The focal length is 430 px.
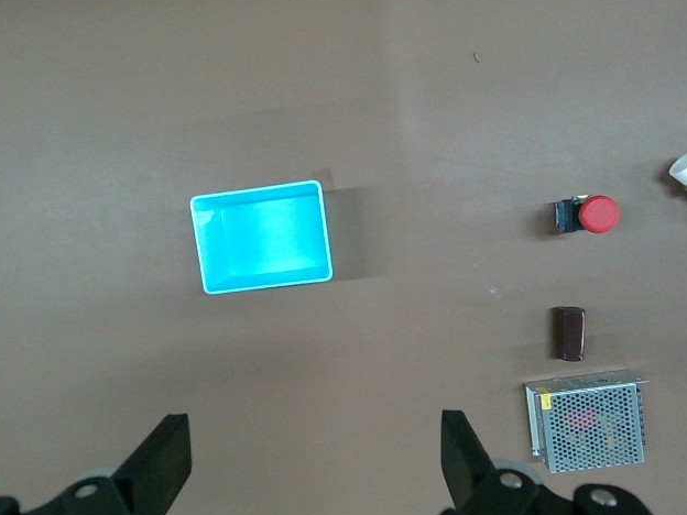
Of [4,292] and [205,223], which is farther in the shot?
[4,292]

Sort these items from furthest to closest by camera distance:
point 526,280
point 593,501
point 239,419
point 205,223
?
point 239,419
point 526,280
point 205,223
point 593,501

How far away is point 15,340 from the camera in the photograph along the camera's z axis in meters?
0.562

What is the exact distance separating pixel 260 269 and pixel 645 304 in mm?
472

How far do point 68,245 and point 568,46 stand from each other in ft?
2.160

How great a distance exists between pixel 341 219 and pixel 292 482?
350mm

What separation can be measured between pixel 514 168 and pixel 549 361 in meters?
0.240

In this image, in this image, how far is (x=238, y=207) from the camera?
1.727 feet

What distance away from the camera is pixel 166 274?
1.778 ft

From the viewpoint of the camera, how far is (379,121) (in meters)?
0.510

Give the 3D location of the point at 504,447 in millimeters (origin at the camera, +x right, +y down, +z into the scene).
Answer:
(205, 241, 535)

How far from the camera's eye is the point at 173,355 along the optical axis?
0.551 m

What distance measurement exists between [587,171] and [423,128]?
20.0 centimetres

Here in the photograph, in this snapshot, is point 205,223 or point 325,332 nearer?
point 205,223

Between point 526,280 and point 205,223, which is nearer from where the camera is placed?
point 205,223

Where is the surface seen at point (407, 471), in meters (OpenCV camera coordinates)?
(0.083, 0.277, 0.545)

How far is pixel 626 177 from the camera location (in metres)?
0.499

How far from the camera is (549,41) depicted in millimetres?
492

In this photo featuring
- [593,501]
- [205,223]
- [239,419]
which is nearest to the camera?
[593,501]

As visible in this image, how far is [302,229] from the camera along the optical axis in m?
0.526

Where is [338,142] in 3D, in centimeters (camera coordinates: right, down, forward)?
(-0.6, -13.9, 51.5)

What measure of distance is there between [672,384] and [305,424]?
457 millimetres

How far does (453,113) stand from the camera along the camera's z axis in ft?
1.656
